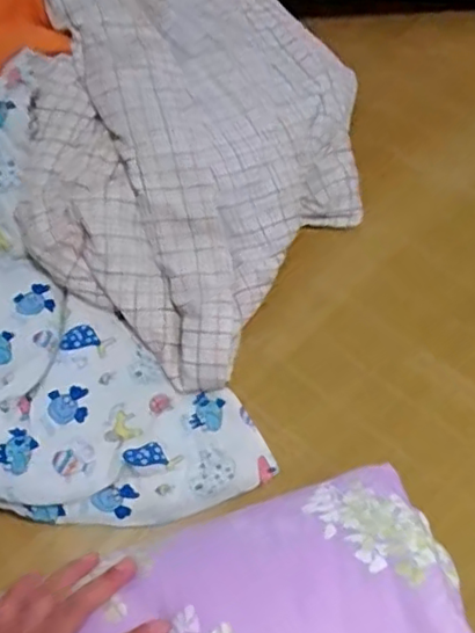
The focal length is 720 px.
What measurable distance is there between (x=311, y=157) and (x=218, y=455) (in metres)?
0.323

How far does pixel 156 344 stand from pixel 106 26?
0.325m

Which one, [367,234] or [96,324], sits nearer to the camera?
[96,324]

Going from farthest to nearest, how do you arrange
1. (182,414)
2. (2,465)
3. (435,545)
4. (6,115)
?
(6,115), (182,414), (2,465), (435,545)

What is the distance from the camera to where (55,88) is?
0.742 meters

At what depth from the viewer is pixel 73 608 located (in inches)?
18.58

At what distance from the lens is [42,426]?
0.611m

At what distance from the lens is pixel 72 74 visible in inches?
29.39

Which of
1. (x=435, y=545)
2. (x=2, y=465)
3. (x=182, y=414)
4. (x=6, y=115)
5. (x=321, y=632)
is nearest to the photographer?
(x=321, y=632)

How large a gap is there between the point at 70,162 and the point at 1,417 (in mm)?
245

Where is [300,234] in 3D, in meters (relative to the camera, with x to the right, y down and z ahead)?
(0.066, -0.082, 0.781)

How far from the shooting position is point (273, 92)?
0.768m

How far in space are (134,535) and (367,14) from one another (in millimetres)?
708

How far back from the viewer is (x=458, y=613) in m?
0.429

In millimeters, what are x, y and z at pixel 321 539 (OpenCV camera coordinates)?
(58, 153, 478)

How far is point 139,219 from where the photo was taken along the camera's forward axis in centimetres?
67.5

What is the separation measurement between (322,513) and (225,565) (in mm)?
79

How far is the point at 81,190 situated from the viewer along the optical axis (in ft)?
2.240

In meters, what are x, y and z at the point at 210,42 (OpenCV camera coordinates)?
(-0.026, -0.268, 0.786)

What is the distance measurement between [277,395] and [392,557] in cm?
25.1

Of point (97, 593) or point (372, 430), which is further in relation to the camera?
point (372, 430)

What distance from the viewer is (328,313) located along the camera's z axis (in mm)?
721
